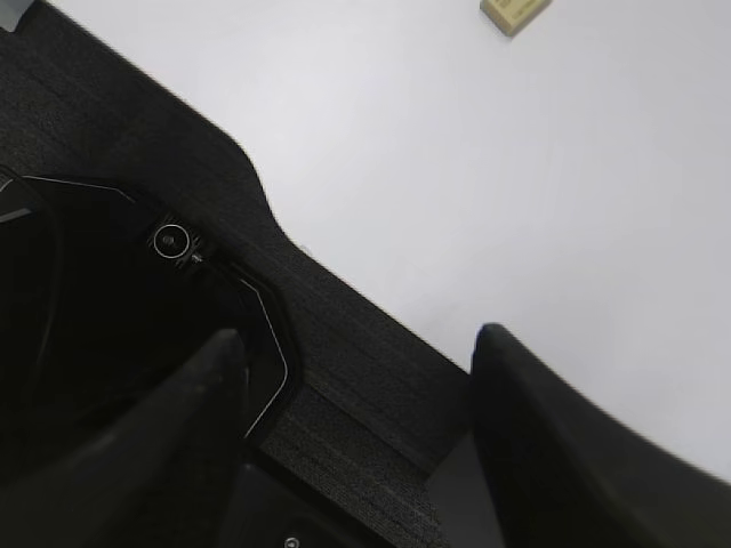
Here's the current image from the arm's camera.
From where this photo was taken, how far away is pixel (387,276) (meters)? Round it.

0.27 m.

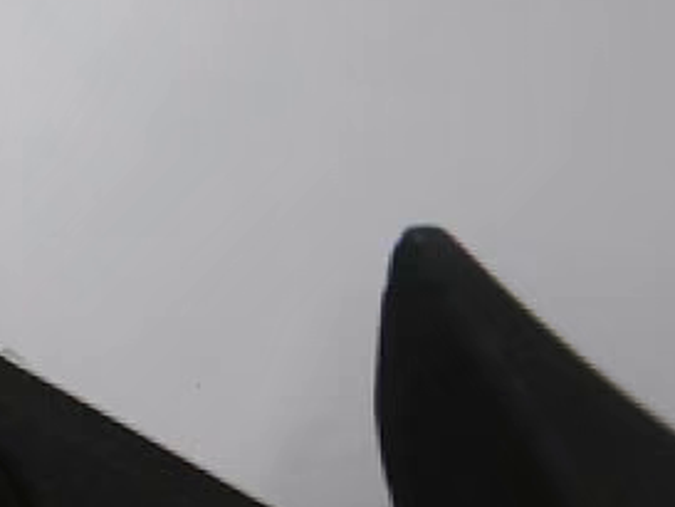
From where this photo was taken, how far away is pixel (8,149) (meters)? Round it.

0.31 m.

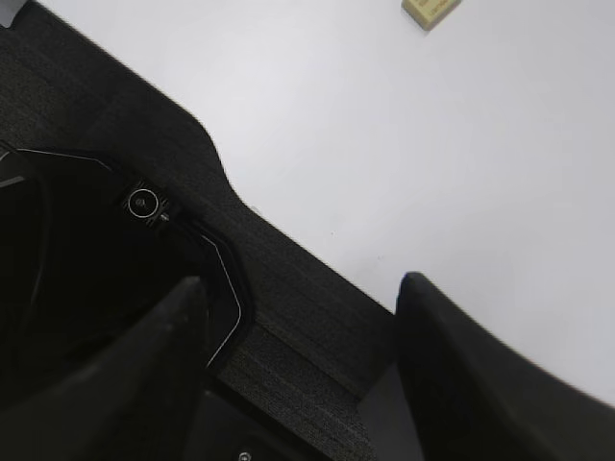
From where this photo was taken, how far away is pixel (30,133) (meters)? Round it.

0.95 m.

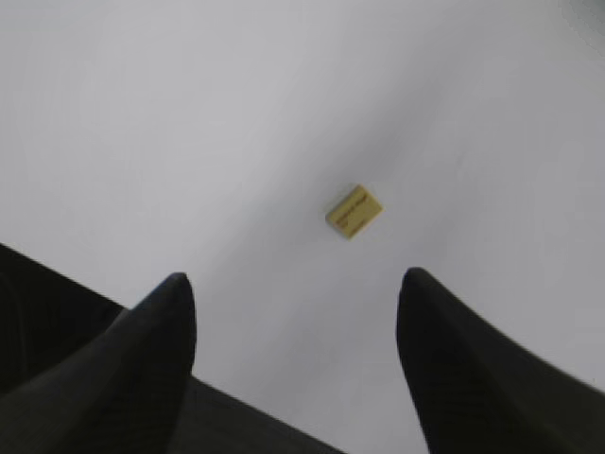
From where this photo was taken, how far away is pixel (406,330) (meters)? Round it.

0.11 m.

